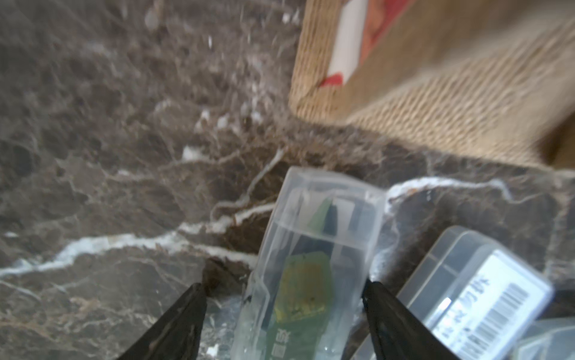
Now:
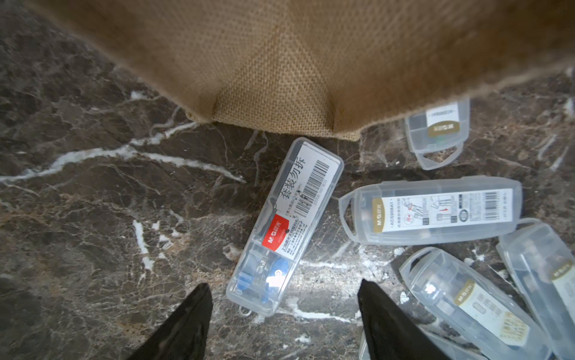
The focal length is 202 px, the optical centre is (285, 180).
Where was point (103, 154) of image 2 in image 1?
[136, 244]
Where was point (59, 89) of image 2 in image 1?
[67, 138]
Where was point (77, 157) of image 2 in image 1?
[96, 245]
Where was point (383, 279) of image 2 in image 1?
out of view
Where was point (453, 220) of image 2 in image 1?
out of view
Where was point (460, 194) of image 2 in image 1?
out of view
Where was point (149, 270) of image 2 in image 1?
out of view
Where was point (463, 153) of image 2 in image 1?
out of view
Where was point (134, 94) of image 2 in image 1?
[188, 151]
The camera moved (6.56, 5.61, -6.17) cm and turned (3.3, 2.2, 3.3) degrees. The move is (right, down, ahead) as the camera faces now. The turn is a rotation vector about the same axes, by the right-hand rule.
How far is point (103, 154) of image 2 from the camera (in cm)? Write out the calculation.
Match in image 1: (136, 244)
Lens distortion: small
With the camera's turn undone = (136, 244) rotated by (-3.3, -2.2, -3.3) degrees = (125, 268)
Shift in y = 268 - 154 = 114 px
Pixels from centre = 268 - 180 = 88 px
Depth = (focal length · move down - pixels from centre · move ahead) / shift = (202 · 5.61 - 88 · (-6.17)) / 114 = (1133.22 - (-542.96)) / 114 = 1676.18 / 114 = 14.7 cm
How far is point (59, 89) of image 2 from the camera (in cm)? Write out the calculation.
Match in image 1: (67, 138)
Lens distortion: small
With the camera's turn undone = (67, 138) rotated by (-3.3, -2.2, -3.3) degrees = (50, 162)
Shift in y = 162 - 89 = 73 px
Pixels from centre = 162 - 180 = -18 px
Depth = (focal length · move down - pixels from centre · move ahead) / shift = (202 · 5.61 - (-18) · (-6.17)) / 73 = (1133.22 - 111.06) / 73 = 1022.16 / 73 = 14.0 cm
